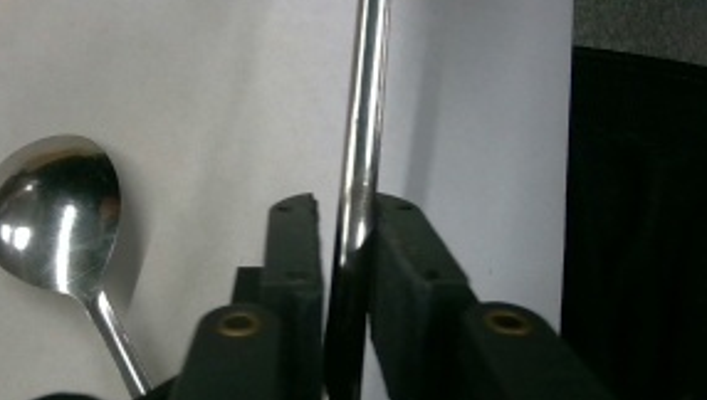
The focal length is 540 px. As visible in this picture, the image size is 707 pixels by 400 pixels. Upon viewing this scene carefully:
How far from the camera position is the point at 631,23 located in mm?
1079

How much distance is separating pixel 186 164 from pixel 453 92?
8.1cm

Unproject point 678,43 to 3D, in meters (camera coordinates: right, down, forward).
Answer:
(0.606, -0.295, 1.072)

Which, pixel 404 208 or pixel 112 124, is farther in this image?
pixel 112 124

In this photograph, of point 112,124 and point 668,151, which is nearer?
point 112,124

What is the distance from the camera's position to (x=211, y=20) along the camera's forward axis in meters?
0.164

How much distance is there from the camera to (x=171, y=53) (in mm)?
158

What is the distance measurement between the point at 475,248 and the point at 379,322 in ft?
0.214

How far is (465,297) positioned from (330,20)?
0.394ft

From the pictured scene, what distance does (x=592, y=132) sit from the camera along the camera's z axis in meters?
0.298

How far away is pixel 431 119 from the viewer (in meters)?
0.159

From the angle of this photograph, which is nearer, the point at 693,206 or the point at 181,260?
the point at 181,260

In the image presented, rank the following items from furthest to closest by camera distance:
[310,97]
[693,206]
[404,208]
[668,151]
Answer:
[668,151] > [693,206] > [310,97] > [404,208]

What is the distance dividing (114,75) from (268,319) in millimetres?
118

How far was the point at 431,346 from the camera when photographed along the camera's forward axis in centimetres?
7.4

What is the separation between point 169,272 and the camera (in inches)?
5.28

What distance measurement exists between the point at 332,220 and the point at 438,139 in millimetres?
42

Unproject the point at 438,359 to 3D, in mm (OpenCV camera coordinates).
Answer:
(11, 22, 74)

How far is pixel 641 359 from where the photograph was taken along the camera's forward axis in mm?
201

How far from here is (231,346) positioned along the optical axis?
6.2 cm

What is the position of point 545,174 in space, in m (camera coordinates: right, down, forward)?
(0.053, -0.007, 0.157)

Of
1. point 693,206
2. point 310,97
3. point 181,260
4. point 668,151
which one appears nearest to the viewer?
point 181,260

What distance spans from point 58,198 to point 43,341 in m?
0.036
